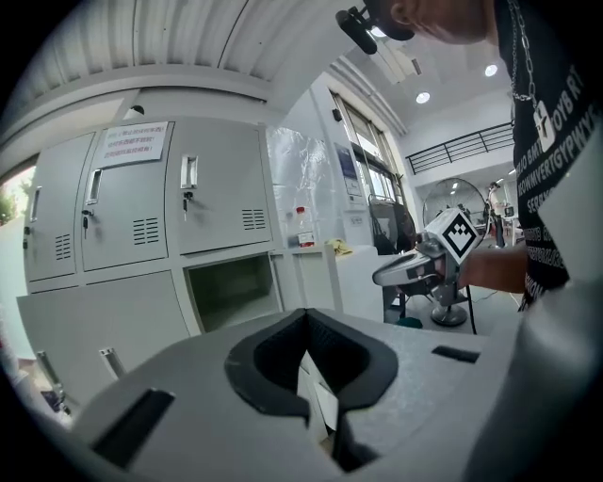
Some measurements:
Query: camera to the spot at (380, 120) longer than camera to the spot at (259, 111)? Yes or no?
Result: yes
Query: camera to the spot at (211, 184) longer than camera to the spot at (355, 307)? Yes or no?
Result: no
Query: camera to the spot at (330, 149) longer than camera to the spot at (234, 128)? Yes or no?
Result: yes
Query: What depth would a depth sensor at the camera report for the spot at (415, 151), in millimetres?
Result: 4092 millimeters
